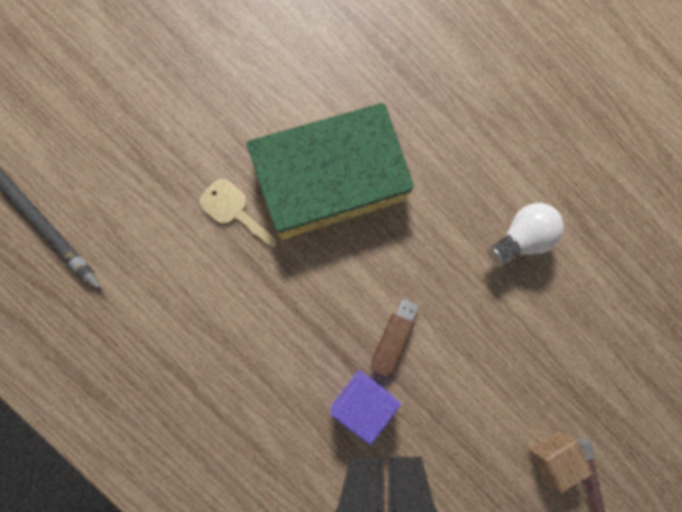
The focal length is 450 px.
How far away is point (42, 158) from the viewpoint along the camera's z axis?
1.064ft

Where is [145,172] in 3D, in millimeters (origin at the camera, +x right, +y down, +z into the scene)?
(-128, -54, 325)

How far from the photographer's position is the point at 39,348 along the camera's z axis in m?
0.306

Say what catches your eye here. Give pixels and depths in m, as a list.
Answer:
- cube [364, 408]: 0.275 m
- key [231, 208]: 0.320 m
- pen [30, 211]: 0.310 m
- bulb [528, 234]: 0.297 m
- sponge [331, 169]: 0.301 m
- plug [394, 339]: 0.304 m

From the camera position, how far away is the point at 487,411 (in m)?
0.307

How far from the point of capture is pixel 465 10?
0.351 meters

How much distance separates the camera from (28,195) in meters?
0.320

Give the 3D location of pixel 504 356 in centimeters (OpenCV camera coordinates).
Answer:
(11.9, 7.3, 31.3)

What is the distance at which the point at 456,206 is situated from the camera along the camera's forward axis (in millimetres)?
328

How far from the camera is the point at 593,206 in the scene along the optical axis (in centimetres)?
33.2

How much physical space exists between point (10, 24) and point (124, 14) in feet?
0.231

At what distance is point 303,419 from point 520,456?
0.157m

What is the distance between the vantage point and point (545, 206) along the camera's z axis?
30.0 cm

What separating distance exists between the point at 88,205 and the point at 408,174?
210 mm
